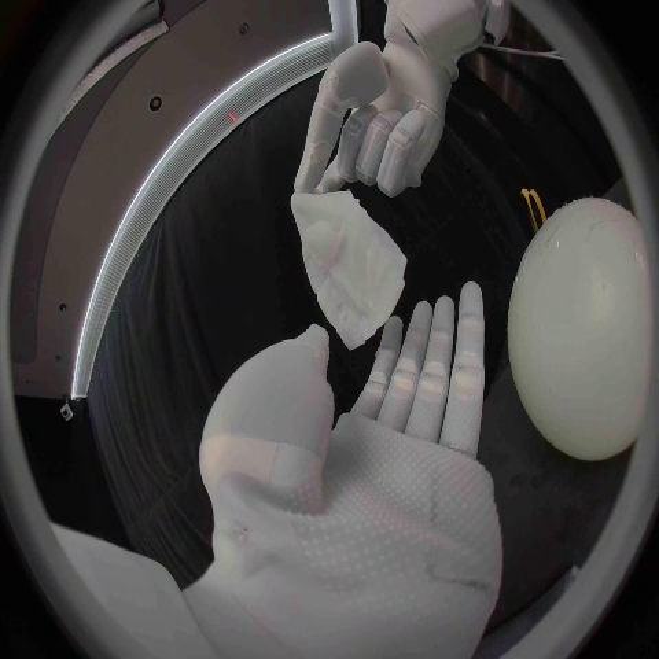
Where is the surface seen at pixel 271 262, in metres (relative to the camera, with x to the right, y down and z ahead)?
(-0.229, -0.203, 0.662)

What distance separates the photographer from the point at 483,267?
516 millimetres

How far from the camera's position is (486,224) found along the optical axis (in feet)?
1.715

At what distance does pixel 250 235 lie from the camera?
69.7 cm

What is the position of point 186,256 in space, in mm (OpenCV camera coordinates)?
(-747, -306, 757)

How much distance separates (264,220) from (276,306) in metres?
0.317

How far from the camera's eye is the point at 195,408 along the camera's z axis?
2.131ft

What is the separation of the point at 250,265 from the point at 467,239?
808 mm

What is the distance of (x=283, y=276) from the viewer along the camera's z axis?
0.645 meters

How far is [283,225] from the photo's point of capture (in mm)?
676

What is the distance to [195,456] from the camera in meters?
0.623

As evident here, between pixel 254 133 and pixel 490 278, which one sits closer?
pixel 490 278

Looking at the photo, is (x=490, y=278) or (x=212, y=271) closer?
(x=490, y=278)

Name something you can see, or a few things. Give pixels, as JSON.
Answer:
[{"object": "mask", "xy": [350, 262]}]

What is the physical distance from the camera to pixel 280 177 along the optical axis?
718 millimetres

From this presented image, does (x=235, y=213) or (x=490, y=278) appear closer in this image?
(x=490, y=278)

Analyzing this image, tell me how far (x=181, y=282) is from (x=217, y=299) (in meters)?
0.292

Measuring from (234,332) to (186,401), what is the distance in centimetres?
37.1
